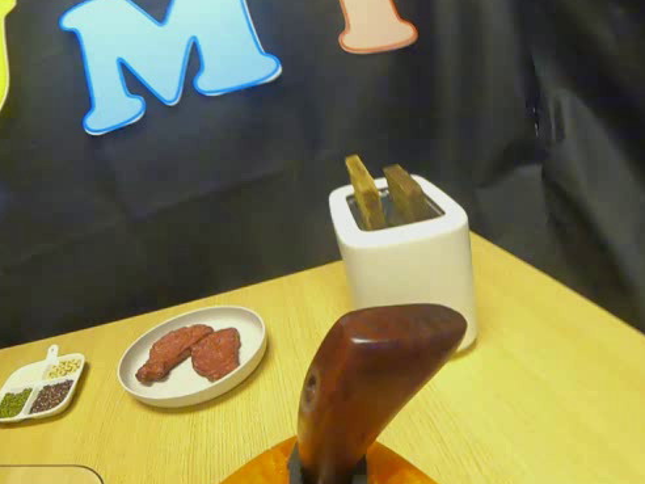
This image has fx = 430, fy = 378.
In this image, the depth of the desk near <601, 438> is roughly 0.267 m.
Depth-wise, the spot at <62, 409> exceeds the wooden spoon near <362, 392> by 0.360 m.
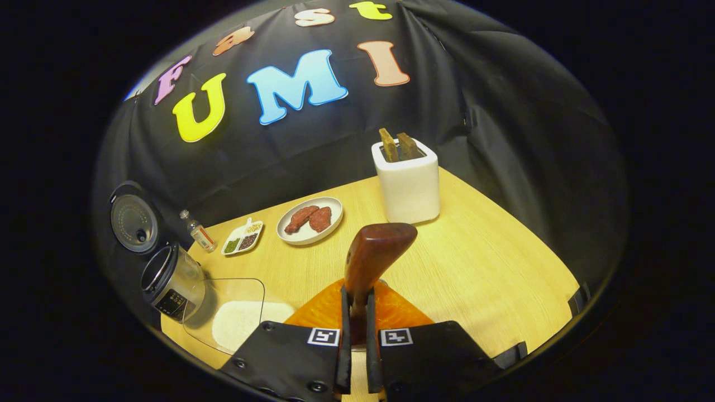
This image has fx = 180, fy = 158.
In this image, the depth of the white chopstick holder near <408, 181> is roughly 0.316 m.
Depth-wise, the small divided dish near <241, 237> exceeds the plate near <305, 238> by 0.087 m.
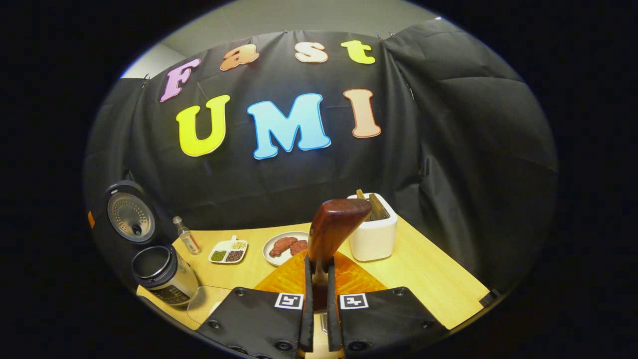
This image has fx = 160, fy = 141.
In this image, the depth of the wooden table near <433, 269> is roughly 0.311 m.
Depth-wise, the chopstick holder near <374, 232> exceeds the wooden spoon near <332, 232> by 0.286 m.
